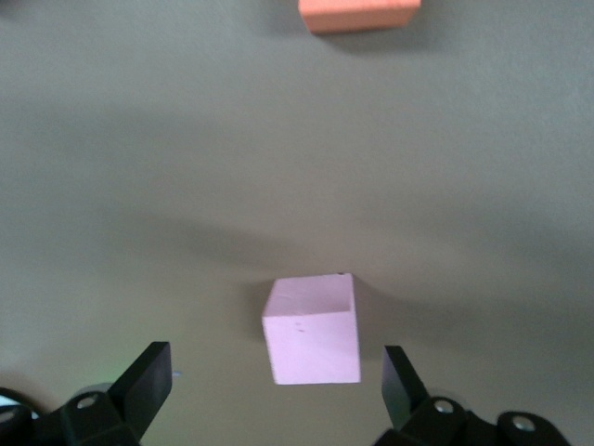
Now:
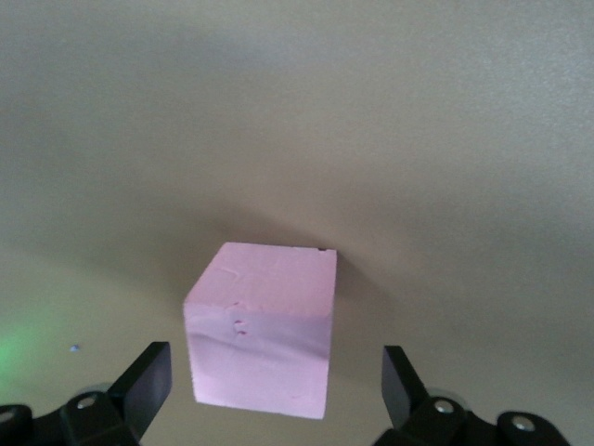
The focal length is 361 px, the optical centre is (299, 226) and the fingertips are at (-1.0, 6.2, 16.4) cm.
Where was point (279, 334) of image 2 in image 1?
[324, 329]
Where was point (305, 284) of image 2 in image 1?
[334, 297]
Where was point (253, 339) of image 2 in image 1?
[308, 334]
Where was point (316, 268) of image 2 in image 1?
[340, 285]
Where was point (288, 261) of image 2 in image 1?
[320, 284]
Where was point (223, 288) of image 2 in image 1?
[283, 306]
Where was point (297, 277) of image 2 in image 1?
[328, 293]
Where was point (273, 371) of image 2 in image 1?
[323, 354]
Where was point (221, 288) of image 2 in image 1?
[282, 306]
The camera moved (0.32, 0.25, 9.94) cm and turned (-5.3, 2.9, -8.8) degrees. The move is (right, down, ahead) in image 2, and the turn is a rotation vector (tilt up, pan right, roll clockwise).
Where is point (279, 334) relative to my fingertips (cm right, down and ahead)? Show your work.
In image 1: (324, 329)
Lens distortion: small
With the camera's turn undone = (324, 329) rotated by (5.3, -2.9, 8.8) degrees = (292, 295)
Parallax in y = 295 - 334 = -39 px
Pixels from centre = 295 - 226 = 69 px
Depth = (focal length * move down - pixels from centre * move ahead) / parallax = (361 * 0.25 - 69 * 9.94) / (-39) = (90.25 - 685.86) / (-39) = -595.61 / (-39) = 15.3 cm
Right of the camera = (x - centre x) * depth / focal length = (279 - 299) * 15.3 / 361 = -0.8 cm
Down from the camera = (y - centre y) * depth / focal length = (334 - 226) * 15.3 / 361 = 4.6 cm
Offset = (right, down, depth) - fingertips = (-0.8, 4.6, 15.3) - (-1.0, 6.2, 16.4) = (0.2, -1.6, -1.1) cm
Would closing now pinch that exact spot? maybe
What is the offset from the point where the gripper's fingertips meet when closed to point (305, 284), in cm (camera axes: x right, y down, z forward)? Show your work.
In image 1: (334, 297)
Lens distortion: small
With the camera's turn undone = (334, 297) rotated by (5.3, -2.9, 8.8) degrees = (307, 266)
Parallax in y = 266 - 284 = -18 px
Pixels from centre = 266 - 226 = 40 px
Depth = (focal length * move down - pixels from centre * move ahead) / parallax = (361 * 0.25 - 40 * 9.94) / (-18) = (90.25 - 397.6) / (-18) = -307.35 / (-18) = 17.1 cm
Right of the camera = (x - centre x) * depth / focal length = (305 - 299) * 17.1 / 361 = 0.3 cm
Down from the camera = (y - centre y) * depth / focal length = (284 - 226) * 17.1 / 361 = 2.7 cm
Offset = (right, down, depth) - fingertips = (0.3, 2.7, 17.1) - (-1.0, 6.2, 16.4) = (1.3, -3.5, 0.7) cm
Would closing now pinch that exact spot? no
